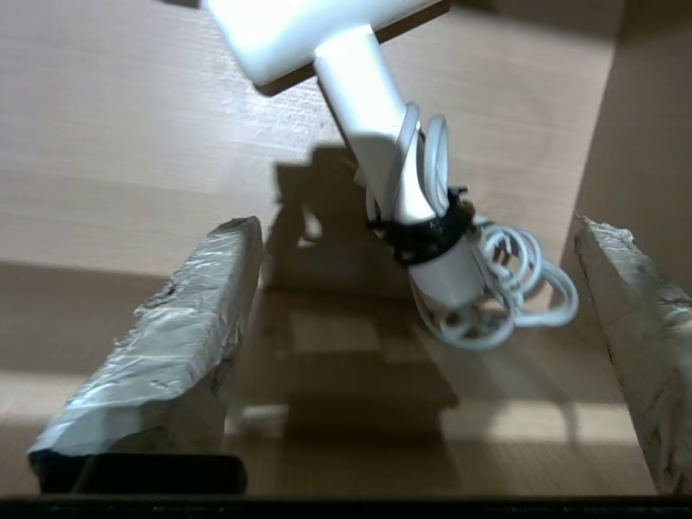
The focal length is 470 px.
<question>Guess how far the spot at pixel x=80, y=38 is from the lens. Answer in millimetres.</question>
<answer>Around 248 millimetres.</answer>
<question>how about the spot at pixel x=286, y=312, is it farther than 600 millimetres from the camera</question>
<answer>No.</answer>
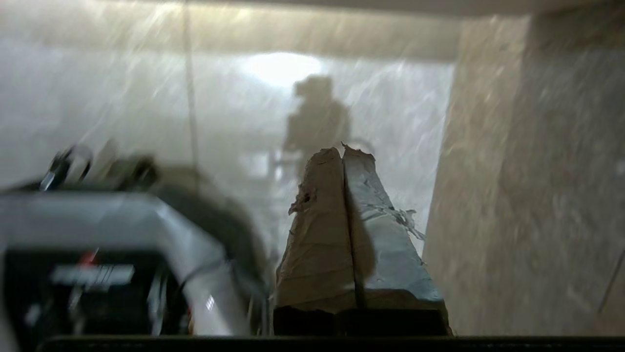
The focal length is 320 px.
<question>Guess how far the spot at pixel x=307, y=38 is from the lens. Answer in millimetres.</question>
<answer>Around 624 millimetres.</answer>
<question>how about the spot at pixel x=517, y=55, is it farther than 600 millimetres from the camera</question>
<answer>No.</answer>
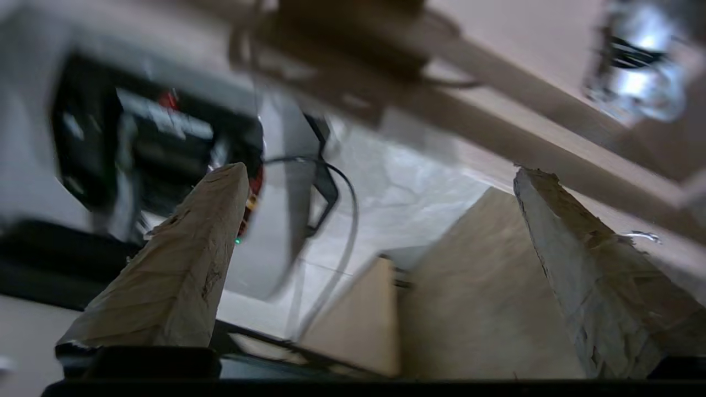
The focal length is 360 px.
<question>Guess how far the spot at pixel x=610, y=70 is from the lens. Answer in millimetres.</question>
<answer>Around 351 millimetres.</answer>
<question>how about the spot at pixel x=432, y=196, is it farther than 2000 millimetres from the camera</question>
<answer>No.</answer>
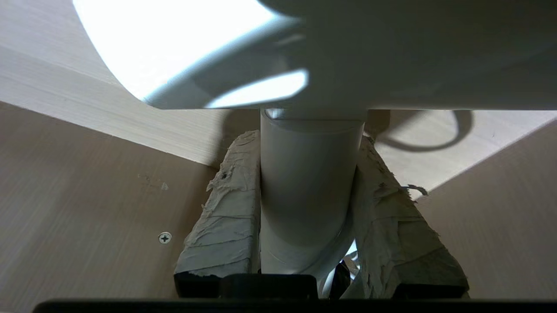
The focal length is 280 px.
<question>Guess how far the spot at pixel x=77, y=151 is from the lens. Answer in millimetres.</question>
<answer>Around 223 millimetres.</answer>
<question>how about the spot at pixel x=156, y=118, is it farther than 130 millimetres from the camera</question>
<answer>Yes.</answer>
